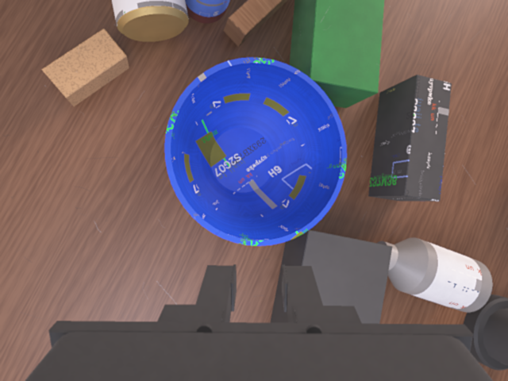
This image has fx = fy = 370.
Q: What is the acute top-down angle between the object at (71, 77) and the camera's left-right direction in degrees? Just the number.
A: 40
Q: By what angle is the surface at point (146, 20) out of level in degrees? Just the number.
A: 90
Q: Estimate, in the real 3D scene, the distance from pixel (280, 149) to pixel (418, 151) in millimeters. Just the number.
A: 142
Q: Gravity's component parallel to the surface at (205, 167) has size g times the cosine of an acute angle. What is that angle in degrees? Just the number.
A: 51
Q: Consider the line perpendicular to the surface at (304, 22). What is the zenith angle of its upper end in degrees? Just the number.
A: 90
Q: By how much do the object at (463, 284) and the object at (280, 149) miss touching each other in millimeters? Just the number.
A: 97
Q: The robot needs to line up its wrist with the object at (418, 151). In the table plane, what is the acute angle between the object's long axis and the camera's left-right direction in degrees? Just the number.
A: 82
